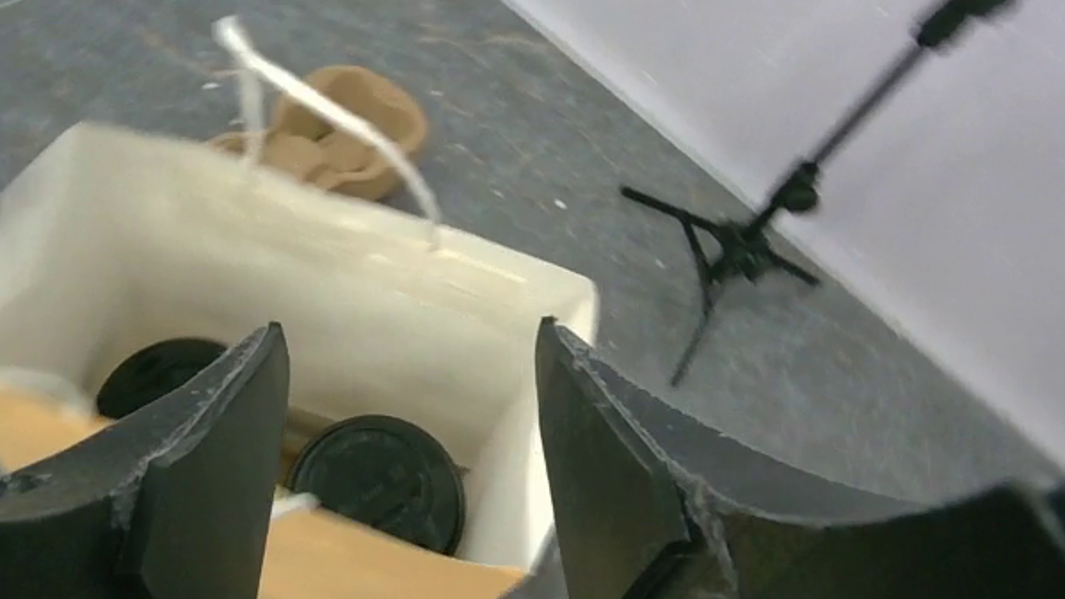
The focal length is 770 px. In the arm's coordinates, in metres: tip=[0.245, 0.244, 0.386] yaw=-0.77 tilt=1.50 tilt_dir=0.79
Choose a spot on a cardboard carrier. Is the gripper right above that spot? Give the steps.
Cardboard carrier: at (153, 242)
Where the gripper would land: (345, 559)
Error right in the image: about -0.096 m
Error up in the image: about 0.133 m
Image right, in the arm's axes = (cos(yaw), sin(yaw)) = (cos(-0.77), sin(-0.77)) = (0.718, -0.696)
Image up, in the arm's axes = (-sin(yaw), cos(yaw)) = (0.696, 0.718)
Move = error right * image right + error up * image up = -0.096 * (0.718, -0.696) + 0.133 * (0.696, 0.718) = (0.024, 0.162) m
Target = tip + move = (0.245, 0.244) + (0.024, 0.162) = (0.269, 0.406) m
Length of the move = sqrt(0.024^2 + 0.162^2) = 0.164 m
Lined up (within 0.02 m)? 0.164 >= 0.02, so no
